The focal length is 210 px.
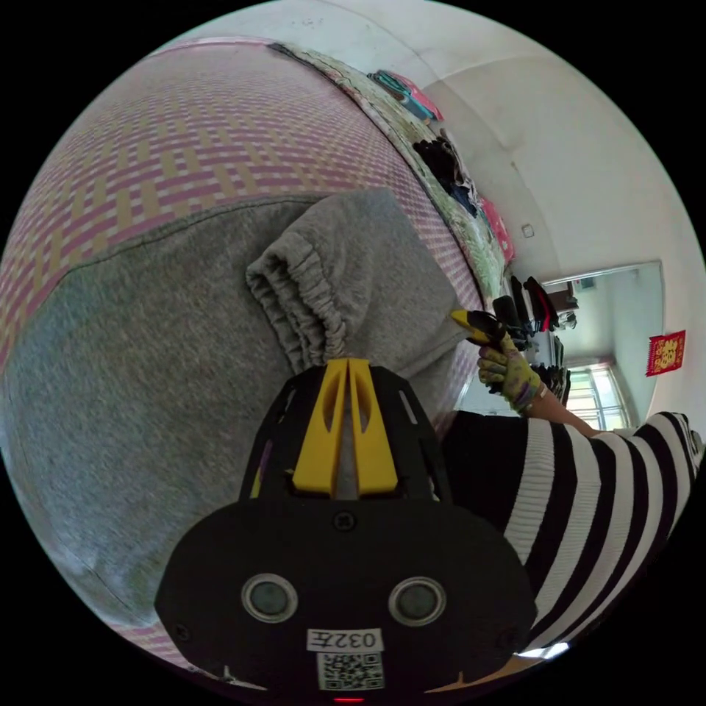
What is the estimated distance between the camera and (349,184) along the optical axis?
0.940 ft

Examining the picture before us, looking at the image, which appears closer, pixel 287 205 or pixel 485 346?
pixel 287 205

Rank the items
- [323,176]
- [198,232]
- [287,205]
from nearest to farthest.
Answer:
[198,232] → [287,205] → [323,176]

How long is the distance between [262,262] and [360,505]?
163 millimetres

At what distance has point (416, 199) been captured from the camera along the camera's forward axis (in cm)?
46.7

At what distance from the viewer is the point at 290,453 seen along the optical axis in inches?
2.72

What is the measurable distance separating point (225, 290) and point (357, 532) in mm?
178

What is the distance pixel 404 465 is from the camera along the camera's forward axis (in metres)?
0.066

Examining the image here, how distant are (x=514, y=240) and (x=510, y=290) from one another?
23.05 inches

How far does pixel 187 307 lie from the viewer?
0.123 m

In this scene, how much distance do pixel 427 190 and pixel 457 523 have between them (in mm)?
842

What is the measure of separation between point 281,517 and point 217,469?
0.117 meters

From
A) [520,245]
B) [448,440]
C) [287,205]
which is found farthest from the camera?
[520,245]

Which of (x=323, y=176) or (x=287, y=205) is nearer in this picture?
(x=287, y=205)

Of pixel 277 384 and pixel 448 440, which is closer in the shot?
pixel 277 384

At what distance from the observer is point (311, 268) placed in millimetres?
149

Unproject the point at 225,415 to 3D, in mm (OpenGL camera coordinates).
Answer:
(-96, -41, -133)

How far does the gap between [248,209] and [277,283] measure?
0.307 feet

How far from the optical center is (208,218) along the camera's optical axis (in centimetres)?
12.7

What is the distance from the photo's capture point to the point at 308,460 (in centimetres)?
6.7

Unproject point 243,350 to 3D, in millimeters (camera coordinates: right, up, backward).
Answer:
(-88, 8, -150)

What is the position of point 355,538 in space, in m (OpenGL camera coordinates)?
(0.000, -0.046, -0.041)

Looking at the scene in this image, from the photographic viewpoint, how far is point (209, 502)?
109mm
